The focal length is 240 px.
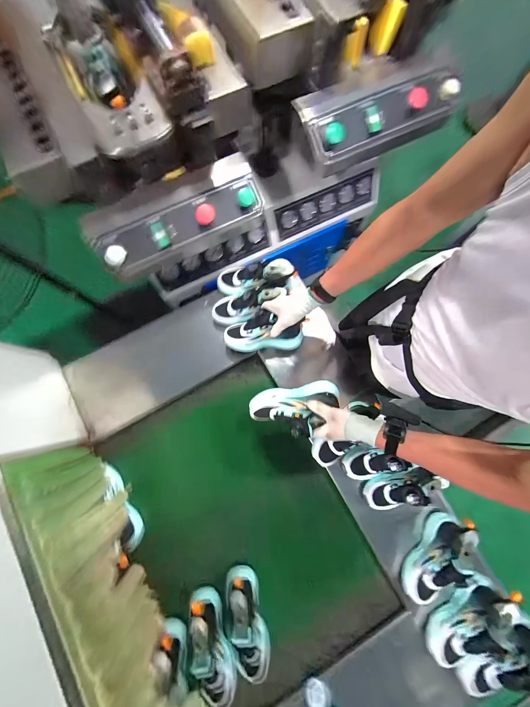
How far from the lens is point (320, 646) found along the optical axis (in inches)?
25.15

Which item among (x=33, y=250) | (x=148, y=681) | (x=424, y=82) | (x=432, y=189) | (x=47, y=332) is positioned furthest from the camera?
(x=47, y=332)

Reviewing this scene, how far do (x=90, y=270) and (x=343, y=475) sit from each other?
1220 mm

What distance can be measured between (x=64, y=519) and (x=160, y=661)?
1.230 ft

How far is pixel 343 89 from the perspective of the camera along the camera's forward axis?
1.942 feet

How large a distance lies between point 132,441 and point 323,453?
55.0 cm

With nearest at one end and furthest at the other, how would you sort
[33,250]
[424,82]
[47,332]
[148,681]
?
[148,681] → [424,82] → [33,250] → [47,332]

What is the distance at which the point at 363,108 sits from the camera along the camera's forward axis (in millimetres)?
580

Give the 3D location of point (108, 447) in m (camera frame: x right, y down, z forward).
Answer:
(-0.443, 0.267, 0.679)

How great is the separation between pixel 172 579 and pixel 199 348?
632 millimetres

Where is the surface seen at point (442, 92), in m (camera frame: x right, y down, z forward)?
(0.459, -0.673, 0.620)

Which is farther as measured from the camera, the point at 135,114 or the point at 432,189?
the point at 135,114

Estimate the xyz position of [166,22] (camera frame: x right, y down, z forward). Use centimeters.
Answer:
(-20.5, -69.2, 50.3)

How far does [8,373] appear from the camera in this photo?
1.830ft

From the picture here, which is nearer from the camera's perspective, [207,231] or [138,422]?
[207,231]

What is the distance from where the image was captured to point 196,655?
1.721 feet

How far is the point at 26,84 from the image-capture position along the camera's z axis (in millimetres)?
517

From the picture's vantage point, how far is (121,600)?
0.53 metres

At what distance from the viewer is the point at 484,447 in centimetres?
38.6

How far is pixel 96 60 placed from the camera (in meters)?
0.53

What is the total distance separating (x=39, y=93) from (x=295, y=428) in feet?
3.06

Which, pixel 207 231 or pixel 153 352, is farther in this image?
pixel 153 352

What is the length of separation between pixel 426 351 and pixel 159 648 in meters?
0.84
